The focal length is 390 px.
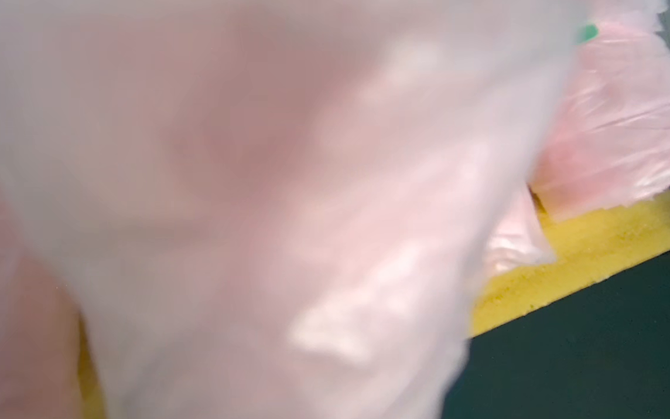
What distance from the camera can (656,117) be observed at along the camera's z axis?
13.3 centimetres

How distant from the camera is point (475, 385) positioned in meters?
0.51

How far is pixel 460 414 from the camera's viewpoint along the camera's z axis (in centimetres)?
49.4

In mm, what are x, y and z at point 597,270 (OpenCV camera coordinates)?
(93, 19, 169)

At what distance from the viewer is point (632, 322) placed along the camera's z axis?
576 mm

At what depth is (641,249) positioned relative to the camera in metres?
0.18

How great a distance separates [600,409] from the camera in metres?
0.54

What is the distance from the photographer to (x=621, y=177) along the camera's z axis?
13.5 centimetres

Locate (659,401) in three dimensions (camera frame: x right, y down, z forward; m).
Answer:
(0.356, 0.195, 0.557)

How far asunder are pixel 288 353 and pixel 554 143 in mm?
109

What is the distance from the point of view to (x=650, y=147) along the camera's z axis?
5.23 inches

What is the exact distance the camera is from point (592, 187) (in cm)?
13.9

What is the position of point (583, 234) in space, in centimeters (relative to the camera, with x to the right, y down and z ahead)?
(9.1, 0.7, 17.1)
